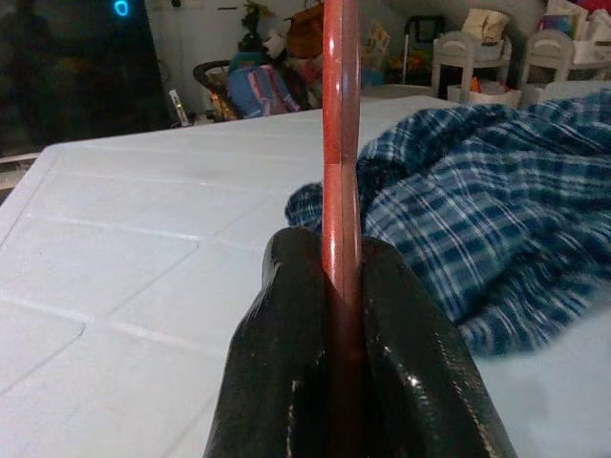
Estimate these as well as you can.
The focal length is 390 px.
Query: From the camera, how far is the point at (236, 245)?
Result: 34.0 centimeters.
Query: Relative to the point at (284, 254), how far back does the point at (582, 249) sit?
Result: 16.3 centimeters behind.
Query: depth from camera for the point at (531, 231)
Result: 22.8 centimeters, roughly.
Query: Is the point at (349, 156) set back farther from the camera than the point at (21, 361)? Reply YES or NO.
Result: NO
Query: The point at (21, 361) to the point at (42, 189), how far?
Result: roughly 33.1 centimeters
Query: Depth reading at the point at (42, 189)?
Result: Somewhere near 49.0 centimeters.
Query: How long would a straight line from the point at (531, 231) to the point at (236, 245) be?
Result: They're about 22.6 centimeters apart.
